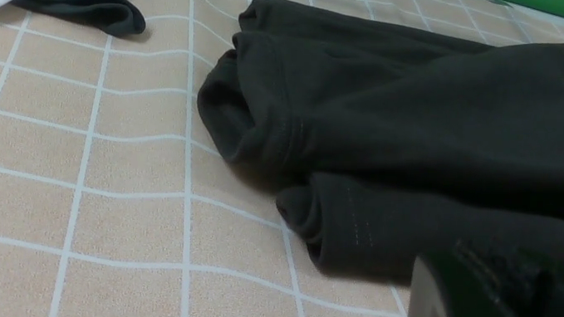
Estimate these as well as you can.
The 3D distance between the surface at column 232, row 6 and the surface at column 428, row 104 comes to 17.3 centimeters.
Along the camera's viewing axis, the surface at column 260, row 243 is 32.9 centimeters out.
The distance between the lens and the surface at column 232, row 6 is 50.9 centimeters.
Between the surface at column 428, row 104 and the surface at column 75, row 153, the lens is nearest to the surface at column 75, row 153.
The z-distance from the camera to the surface at column 161, row 2 is 46.6 centimeters.
The surface at column 67, row 109 lies at roughly 35.5 centimeters from the camera.
